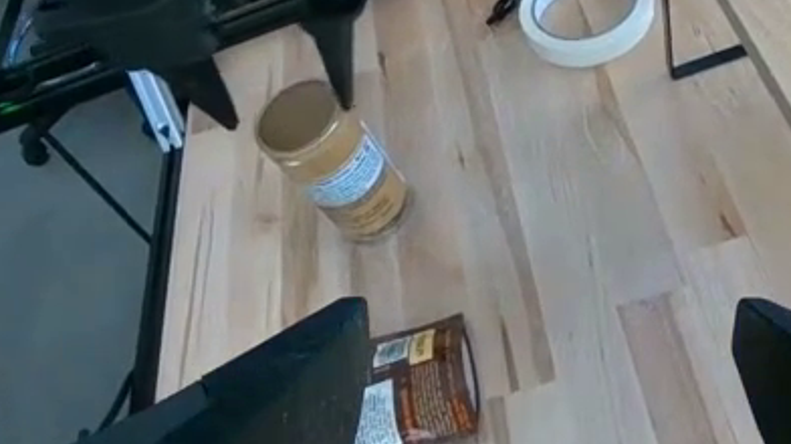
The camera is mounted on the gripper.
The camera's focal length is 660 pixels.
**Question:** Tool tip moves 94 millimeters along its heading. Still short of the packet at pixel column 406, row 390 afterwards? Write 1 for yes and 0 for no.
**Answer:** 1

**Question:** Q: in the gripper's frame, how should the end effector translate to align with the packet at pixel column 406, row 390? Give it in mm.
**Answer:** 64 millimeters to the left, 178 millimeters down

**Question:** Can you tell which is nearer the fingertips, the jar at pixel column 333, row 160 or the white tape roll at pixel column 588, row 11?
**Answer:** the jar

